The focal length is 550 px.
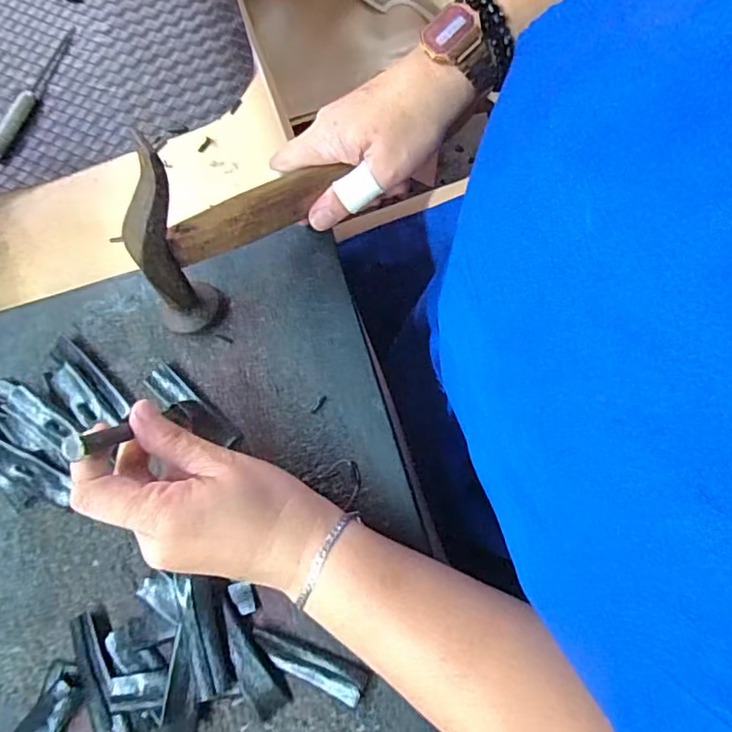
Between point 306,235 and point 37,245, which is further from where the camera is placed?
point 37,245

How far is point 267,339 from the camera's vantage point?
36.8 cm

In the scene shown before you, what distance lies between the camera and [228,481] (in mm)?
292

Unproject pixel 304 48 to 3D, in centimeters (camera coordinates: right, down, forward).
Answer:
(-9.3, -49.7, 83.8)

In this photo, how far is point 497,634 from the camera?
0.888ft

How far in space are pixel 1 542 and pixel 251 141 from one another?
313 mm

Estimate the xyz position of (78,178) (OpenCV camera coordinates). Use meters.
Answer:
(-0.216, -0.144, 0.434)

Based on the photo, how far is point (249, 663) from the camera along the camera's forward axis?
0.327 metres

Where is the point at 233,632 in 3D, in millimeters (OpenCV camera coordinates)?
(-73, 150, 330)

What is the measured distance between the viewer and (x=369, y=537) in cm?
30.2

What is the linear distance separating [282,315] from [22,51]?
32.6 centimetres

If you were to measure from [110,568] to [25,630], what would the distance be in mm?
58

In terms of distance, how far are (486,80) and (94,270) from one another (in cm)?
30.5

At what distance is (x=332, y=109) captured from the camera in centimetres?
33.0

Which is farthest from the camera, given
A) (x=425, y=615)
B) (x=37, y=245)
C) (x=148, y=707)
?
(x=37, y=245)

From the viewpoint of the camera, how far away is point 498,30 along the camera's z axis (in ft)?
0.968

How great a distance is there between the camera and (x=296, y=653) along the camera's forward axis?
0.328 m

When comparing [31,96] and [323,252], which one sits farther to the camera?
[31,96]

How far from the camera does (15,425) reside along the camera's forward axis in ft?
1.188

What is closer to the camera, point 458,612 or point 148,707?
point 458,612

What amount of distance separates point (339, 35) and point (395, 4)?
10.5 cm

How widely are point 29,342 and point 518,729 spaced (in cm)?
36.9

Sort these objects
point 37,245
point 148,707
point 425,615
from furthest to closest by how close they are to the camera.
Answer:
point 37,245 → point 148,707 → point 425,615
